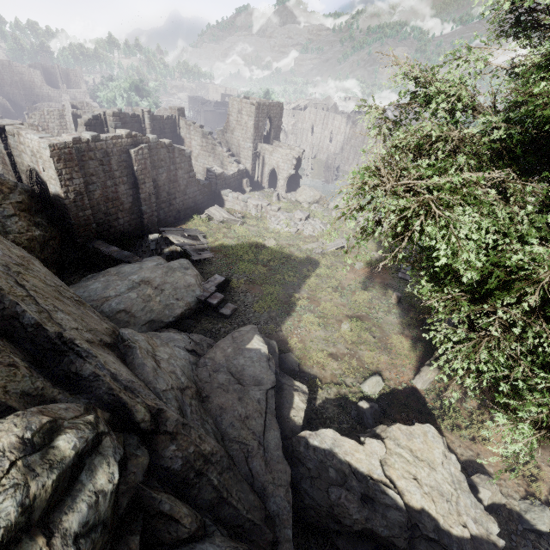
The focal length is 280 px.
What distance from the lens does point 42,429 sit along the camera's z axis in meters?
3.90

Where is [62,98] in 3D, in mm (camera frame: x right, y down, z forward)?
(-50708, -42103, 65562)

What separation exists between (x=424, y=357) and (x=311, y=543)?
352 inches

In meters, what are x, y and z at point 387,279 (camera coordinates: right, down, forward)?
(7.70, 0.32, 18.89)

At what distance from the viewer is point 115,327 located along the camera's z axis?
36.3 ft

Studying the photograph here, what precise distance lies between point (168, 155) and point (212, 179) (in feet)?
20.0

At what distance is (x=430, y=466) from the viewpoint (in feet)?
24.2

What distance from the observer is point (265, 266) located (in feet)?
63.9

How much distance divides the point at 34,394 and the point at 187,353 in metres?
5.92

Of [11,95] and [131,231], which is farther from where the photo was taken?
[11,95]

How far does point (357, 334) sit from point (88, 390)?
37.1 feet

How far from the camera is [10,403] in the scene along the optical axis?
14.5 feet

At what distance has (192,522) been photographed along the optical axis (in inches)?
180

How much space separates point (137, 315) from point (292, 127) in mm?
76305

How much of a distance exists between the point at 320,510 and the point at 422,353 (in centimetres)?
886

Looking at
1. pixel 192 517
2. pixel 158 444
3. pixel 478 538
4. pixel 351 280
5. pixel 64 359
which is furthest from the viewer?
pixel 351 280

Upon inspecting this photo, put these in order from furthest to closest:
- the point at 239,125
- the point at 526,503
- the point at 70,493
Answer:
the point at 239,125, the point at 526,503, the point at 70,493

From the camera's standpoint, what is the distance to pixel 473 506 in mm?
6965

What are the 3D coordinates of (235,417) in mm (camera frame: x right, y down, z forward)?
(-1186, 4315, 8344)

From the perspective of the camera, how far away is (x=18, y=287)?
286 inches

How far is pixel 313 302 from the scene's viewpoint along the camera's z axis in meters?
16.3

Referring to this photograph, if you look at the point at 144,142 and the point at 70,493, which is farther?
the point at 144,142

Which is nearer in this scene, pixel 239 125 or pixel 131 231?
pixel 131 231
